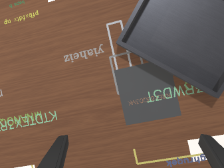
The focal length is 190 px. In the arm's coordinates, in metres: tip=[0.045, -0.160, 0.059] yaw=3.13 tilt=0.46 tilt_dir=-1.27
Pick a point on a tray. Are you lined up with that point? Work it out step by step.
Tray: pixel (195, 24)
Going straight down, the gripper lands at: (135, 105)
Error right in the image ≈ 0.067 m
Error up in the image ≈ 0.095 m
Image right, in the arm's axes = (cos(yaw), sin(yaw)) = (cos(3.13), sin(3.13)) = (-1.000, 0.012)
Image up, in the arm's axes = (-sin(yaw), cos(yaw)) = (-0.012, -1.000)
Move = error right · image right + error up · image up = 0.067 · (-1.000, 0.012) + 0.095 · (-0.012, -1.000) = (-0.068, -0.094) m
New position = tip + move = (0.045, -0.160) + (-0.068, -0.094) = (-0.023, -0.254) m
Distance to move = √((-0.068)² + (-0.094)²) = 0.116 m
Lined up (within 0.02 m)? 0.116 ≥ 0.02, so no
